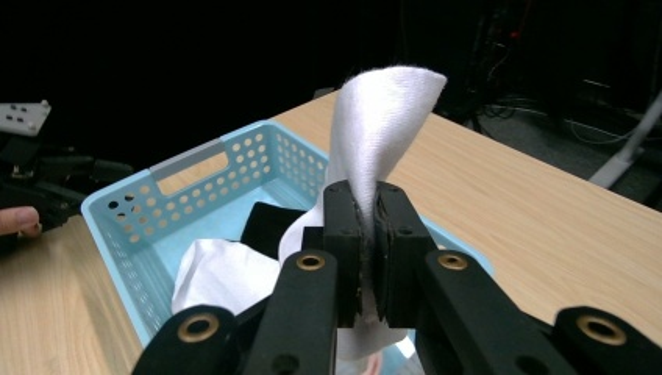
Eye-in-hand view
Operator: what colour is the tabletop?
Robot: Light wood brown
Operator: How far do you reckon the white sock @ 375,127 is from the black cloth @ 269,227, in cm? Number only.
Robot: 27.4
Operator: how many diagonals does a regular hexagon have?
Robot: A hexagon has 9 diagonals.
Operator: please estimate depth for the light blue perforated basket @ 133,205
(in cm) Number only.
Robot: 33.3
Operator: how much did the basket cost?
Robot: Can't tell, there's nothing in the photo showing its price.
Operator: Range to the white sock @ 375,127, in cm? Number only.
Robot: 10.1
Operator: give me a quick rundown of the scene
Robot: A black gripper is holding up a piece of white fabric above a light blue perforated basket on a wooden table. More white fabric and a black piece are in the basket. Part of another mechanical device and someone's fingertips show at the left edge, and the background is mostly dark.
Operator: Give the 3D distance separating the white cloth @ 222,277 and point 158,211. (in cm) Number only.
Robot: 11.5
